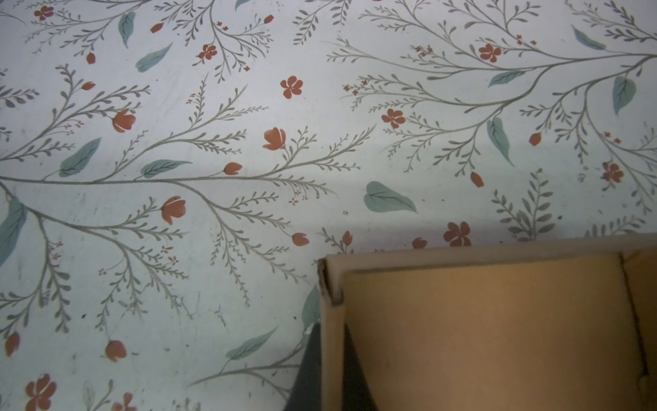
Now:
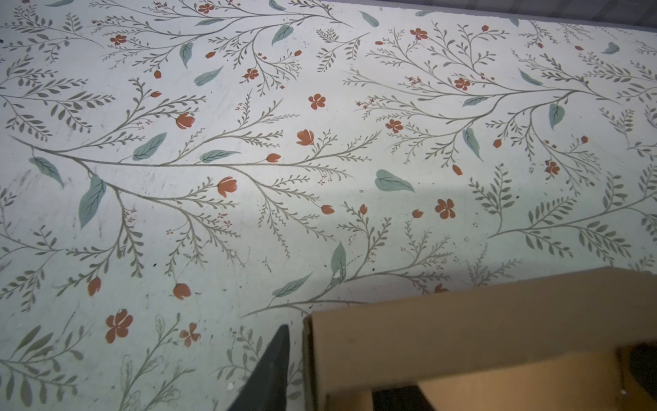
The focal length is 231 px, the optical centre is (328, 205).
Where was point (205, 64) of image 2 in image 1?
[150, 42]
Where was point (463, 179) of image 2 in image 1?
[485, 192]
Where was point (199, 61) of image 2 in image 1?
[142, 38]
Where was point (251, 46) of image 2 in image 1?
[209, 12]
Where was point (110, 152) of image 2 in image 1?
[32, 167]
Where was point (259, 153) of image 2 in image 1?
[215, 162]
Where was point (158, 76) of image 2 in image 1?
[92, 61]
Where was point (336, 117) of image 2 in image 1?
[316, 108]
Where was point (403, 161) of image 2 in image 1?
[404, 169]
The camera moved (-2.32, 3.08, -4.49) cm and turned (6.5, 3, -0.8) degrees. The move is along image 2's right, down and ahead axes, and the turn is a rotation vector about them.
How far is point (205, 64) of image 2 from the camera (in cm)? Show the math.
Match in image 1: (150, 42)
Lens distortion: small, but non-square pixels can throw off triangulation
Depth by eye ≈ 22.5 cm
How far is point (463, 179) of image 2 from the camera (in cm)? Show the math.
Match in image 1: (485, 192)
Lens distortion: small
With the camera's turn undone = (485, 192) rotated by (-6.5, -3, 0.8) degrees = (468, 220)
Disparity in y = 220 − 179 = 41 px
Pixels from centre = 220 − 205 = 15 px
Depth = (focal length × move down − pixels from centre × move ahead) ÷ disparity = (231 × 3.08 − 15 × (-4.49)) ÷ 41 = (711.48 − (-67.35)) ÷ 41 = 778.83 ÷ 41 = 19.0 cm
